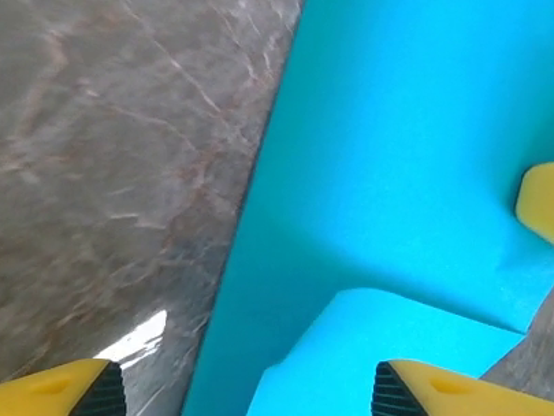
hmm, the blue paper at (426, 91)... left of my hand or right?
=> right
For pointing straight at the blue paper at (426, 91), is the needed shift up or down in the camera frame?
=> up
